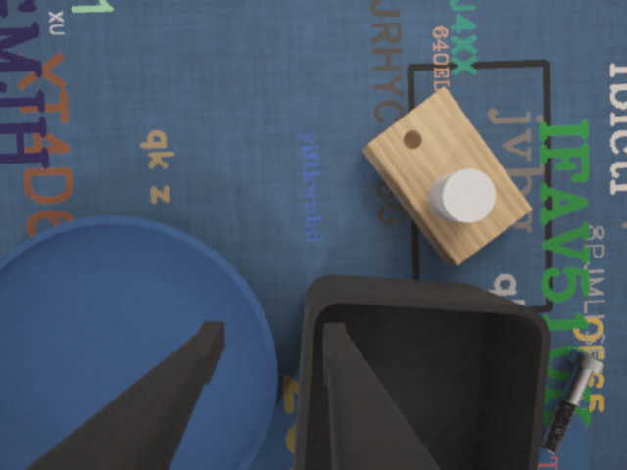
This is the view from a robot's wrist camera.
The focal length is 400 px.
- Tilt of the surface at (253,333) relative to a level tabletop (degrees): 37°
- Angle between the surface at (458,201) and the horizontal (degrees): 0°
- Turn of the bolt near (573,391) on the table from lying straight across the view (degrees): 68°
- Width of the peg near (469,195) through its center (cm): 2 cm
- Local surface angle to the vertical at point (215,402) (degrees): 89°
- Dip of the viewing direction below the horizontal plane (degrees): 87°
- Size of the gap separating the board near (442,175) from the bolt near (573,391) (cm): 7 cm
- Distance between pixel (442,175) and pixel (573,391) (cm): 12 cm
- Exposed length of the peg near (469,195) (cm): 2 cm
